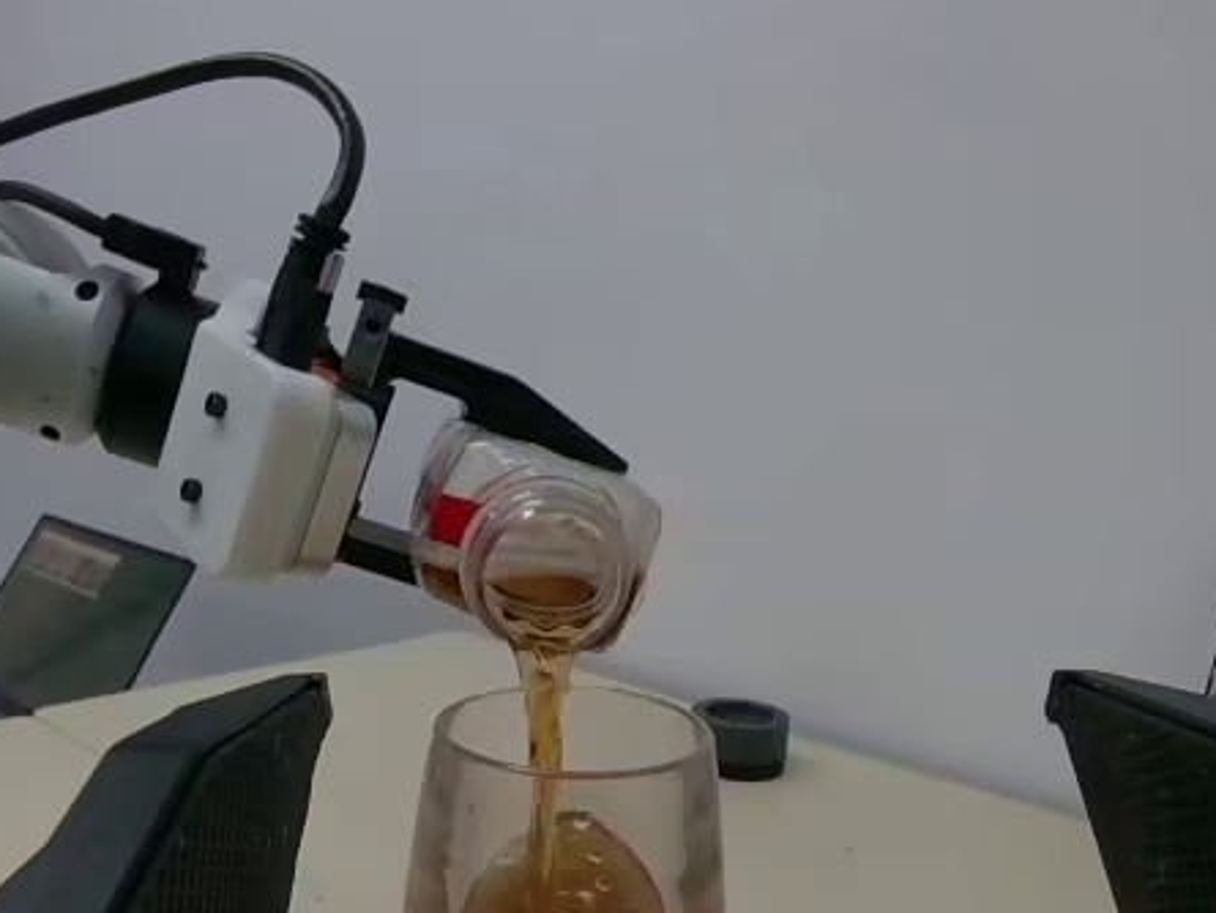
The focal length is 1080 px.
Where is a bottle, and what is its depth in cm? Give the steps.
Pixel: (531, 539)
Opposite edges: (414, 508), (639, 584)
Size in the image = √((639 − 414)² + (584 − 508)²) = 237 px
Actual size ≈ 5.6 cm
Depth = focal length × actual size / size in the image = 1080 × 5.6 / 237 = 25.5 cm
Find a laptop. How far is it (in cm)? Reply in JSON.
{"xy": [83, 605], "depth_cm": 92.4}
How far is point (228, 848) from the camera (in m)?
0.077
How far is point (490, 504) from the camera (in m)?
0.235
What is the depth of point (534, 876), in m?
0.212
